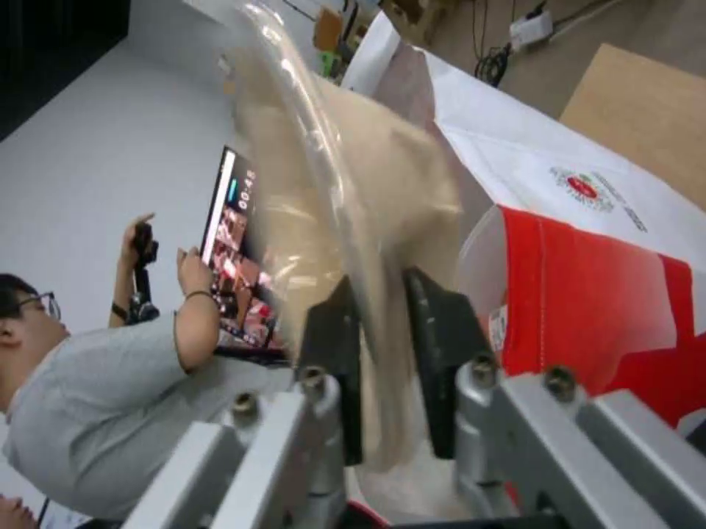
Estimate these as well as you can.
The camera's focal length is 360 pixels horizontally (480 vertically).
- measured depth of pixel [655, 268] (meters): 0.22
- camera depth of pixel [490, 142] (meters): 0.26
- shallower of pixel [130, 85] and pixel [479, 132]: pixel [479, 132]
- Euclidean distance pixel [622, 174] to pixel [490, 142] (meters): 0.13
- deeper of pixel [622, 174] and pixel [49, 214]: pixel [49, 214]
- measured depth of pixel [50, 30] (meters): 3.77
